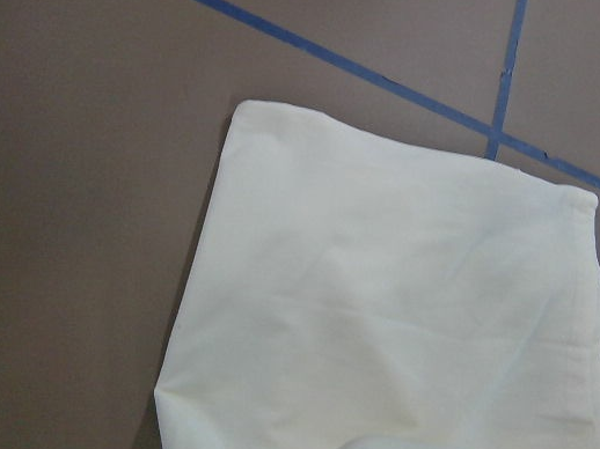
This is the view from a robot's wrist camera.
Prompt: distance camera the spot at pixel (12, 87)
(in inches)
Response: 13.4

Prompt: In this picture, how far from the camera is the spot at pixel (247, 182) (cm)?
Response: 35.9

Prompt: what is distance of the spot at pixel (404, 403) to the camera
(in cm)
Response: 35.4

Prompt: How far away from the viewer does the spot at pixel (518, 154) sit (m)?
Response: 0.428

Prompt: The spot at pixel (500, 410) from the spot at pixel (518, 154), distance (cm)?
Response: 19.6

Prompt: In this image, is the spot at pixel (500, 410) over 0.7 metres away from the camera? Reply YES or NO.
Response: NO

